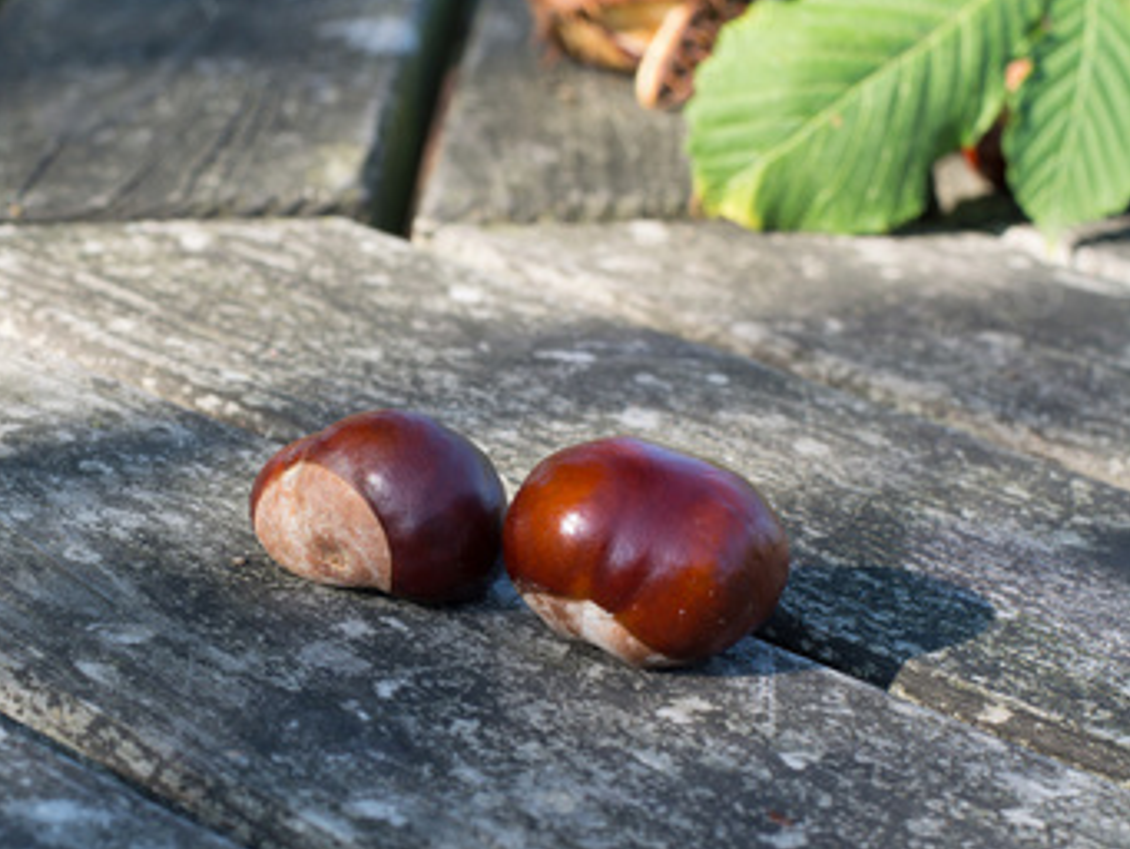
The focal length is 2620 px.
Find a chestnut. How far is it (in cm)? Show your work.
Pixel: (644, 552)
Edge pixels: (508, 519), (783, 585)
Size in pixels = √((783 - 508)² + (585 - 519)²) = 283 px
True size ≈ 3.1 cm
Depth = focal length · true size / size in pixels = 2620 · 3.1 / 283 = 28.7 cm
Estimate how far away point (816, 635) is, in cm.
30.0
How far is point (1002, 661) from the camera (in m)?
0.297
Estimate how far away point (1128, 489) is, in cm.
34.5
